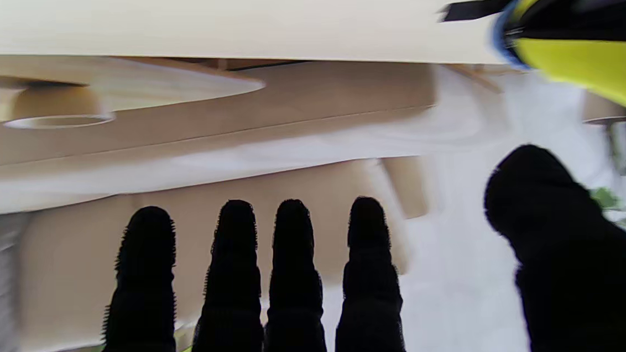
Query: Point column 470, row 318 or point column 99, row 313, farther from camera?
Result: point column 470, row 318
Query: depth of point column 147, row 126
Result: 47.7 cm
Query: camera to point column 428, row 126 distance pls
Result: 60.9 cm
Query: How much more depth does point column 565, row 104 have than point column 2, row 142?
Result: 39.9 cm
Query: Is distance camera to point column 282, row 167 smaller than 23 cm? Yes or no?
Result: no
